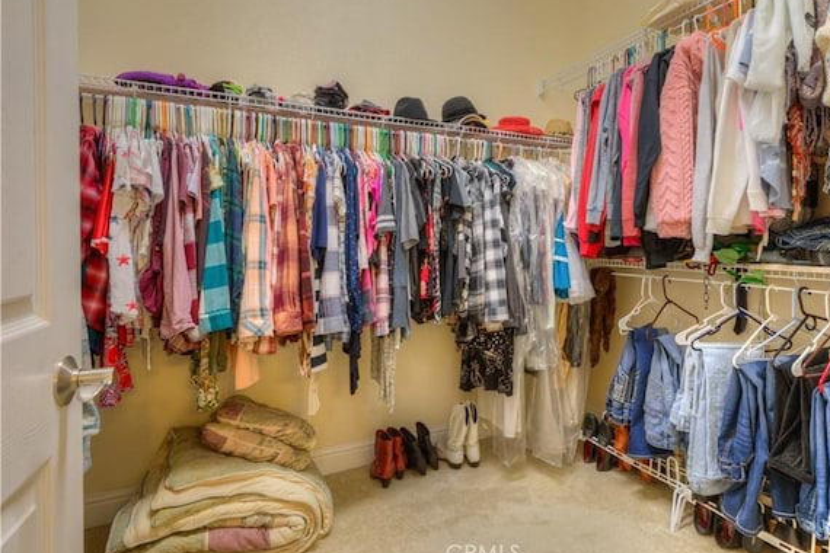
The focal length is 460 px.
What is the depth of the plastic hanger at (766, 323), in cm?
163.3
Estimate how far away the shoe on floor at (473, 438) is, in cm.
237.3
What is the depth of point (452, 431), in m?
2.371
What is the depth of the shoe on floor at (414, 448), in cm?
229.3
